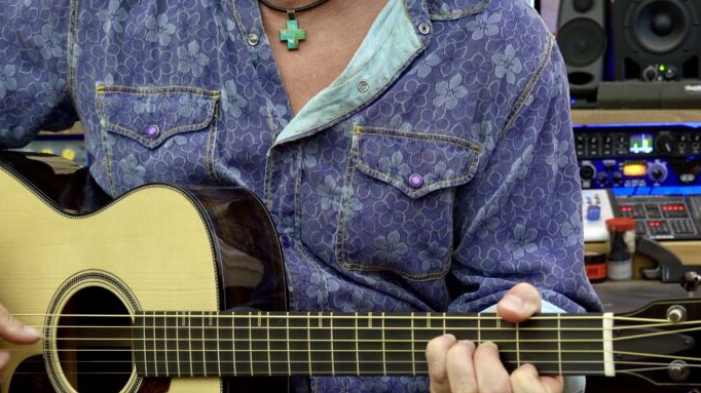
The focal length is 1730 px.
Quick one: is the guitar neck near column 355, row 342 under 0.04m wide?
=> Nope.
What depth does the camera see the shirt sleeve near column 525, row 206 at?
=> 1.85m.
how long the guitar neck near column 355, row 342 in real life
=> 0.47m.
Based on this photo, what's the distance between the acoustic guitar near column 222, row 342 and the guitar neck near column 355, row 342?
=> 0.13m.
